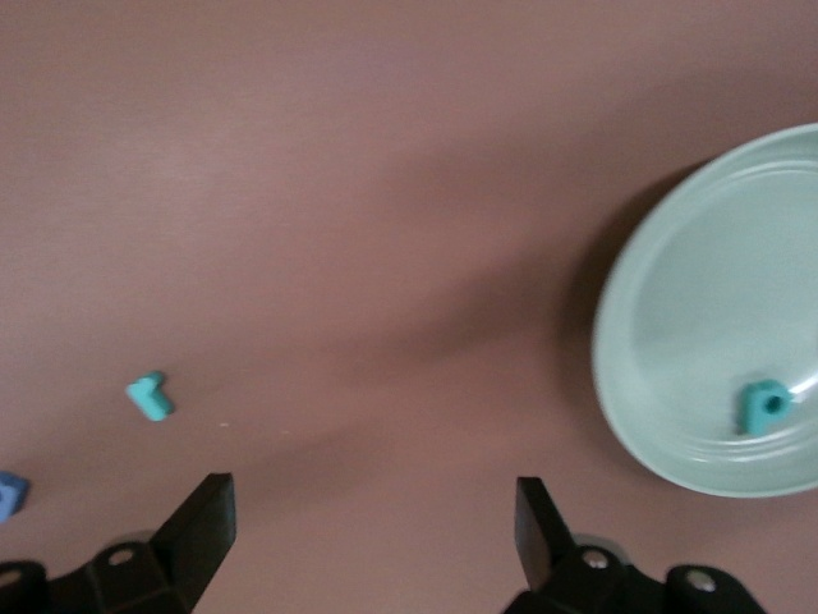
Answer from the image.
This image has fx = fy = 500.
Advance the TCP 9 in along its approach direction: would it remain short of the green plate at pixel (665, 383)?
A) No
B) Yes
A) No
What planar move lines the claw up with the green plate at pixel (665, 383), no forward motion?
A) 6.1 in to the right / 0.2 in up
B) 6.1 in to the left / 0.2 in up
A) 6.1 in to the right / 0.2 in up
